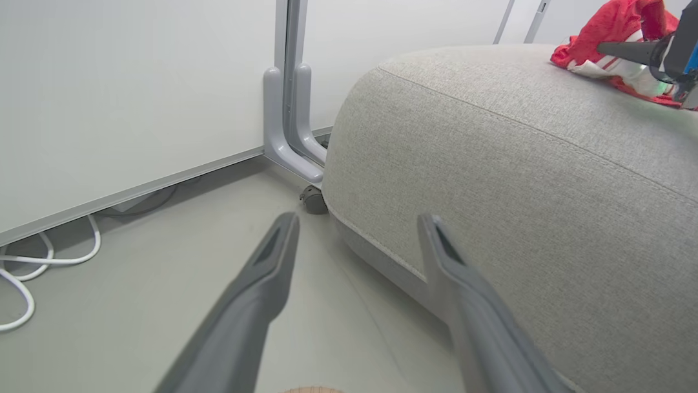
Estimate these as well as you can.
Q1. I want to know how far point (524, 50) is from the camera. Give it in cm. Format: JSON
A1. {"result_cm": 46.3}

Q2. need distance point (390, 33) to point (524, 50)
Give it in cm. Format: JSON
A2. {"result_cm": 42.7}

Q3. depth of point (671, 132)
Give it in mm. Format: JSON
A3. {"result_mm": 263}

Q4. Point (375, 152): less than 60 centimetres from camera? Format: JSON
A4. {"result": true}

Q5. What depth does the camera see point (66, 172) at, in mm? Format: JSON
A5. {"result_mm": 441}

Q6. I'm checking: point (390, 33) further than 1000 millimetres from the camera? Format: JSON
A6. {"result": false}

